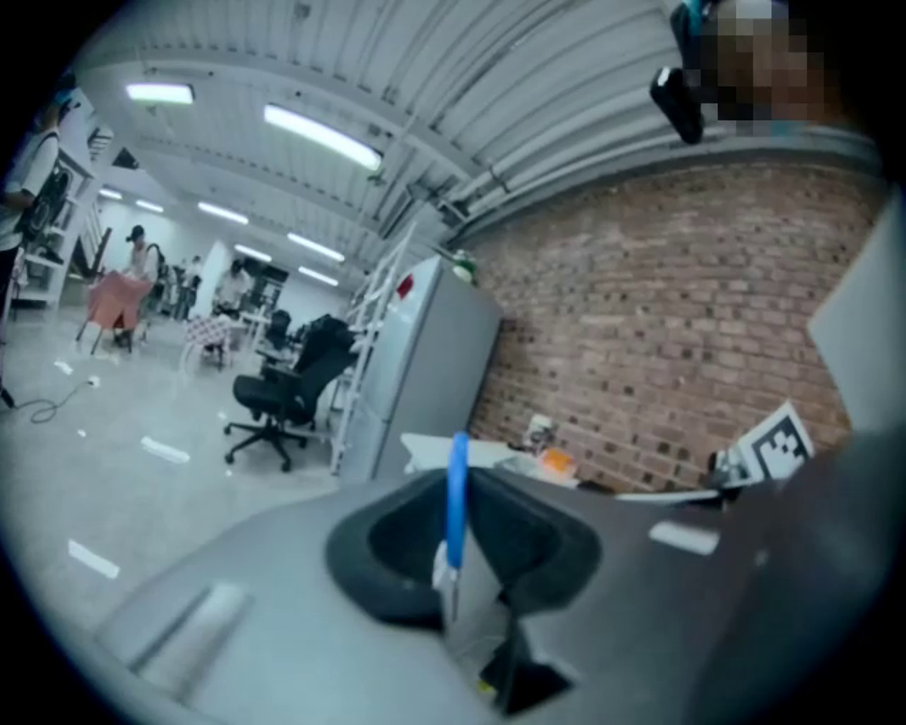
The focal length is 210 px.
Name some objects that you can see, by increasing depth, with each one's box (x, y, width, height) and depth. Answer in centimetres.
orange object: [541, 447, 37, 30]; 73.0 cm
gray refrigerator: [340, 258, 163, 226]; 102.0 cm
black office chair: [225, 330, 130, 142]; 111.8 cm
black office chair: [263, 310, 29, 40]; 374.3 cm

